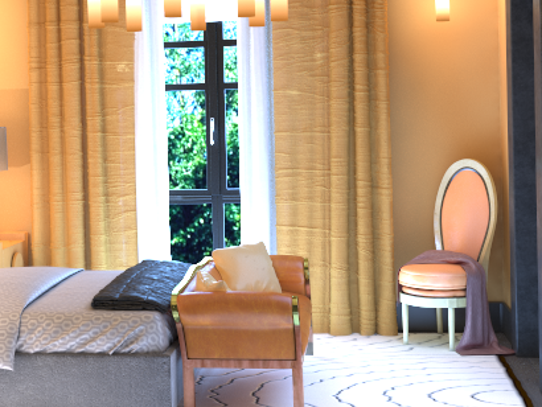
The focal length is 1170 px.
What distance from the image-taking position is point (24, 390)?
5.66 metres

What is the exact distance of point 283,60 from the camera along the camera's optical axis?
7747 mm

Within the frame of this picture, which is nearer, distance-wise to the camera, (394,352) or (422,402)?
(422,402)

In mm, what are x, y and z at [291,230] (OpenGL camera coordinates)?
(130, -177, -7852)

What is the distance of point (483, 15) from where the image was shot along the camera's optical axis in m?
7.80

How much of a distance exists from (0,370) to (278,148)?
2.82m

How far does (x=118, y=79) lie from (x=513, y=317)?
295 centimetres

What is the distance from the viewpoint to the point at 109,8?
5677mm

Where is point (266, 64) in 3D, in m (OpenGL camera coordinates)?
(-0.03, 0.93, -7.78)

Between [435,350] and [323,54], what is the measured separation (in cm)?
202

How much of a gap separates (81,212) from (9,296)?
2.01 metres

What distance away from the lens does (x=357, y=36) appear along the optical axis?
25.1ft

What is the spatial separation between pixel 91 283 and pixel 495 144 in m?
2.95

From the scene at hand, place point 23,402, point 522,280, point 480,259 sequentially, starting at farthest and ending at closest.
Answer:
point 480,259 → point 522,280 → point 23,402

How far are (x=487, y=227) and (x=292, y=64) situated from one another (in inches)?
63.8

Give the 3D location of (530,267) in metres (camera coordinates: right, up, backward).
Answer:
(1.51, -0.37, -7.11)

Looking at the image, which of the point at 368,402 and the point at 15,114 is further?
the point at 15,114

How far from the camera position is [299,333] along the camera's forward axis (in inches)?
225

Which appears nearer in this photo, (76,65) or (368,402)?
(368,402)

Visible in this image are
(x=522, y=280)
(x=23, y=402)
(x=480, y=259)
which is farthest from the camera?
(x=480, y=259)

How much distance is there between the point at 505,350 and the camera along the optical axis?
725 cm

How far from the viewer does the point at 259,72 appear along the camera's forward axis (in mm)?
7760

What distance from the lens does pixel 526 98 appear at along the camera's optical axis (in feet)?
23.1
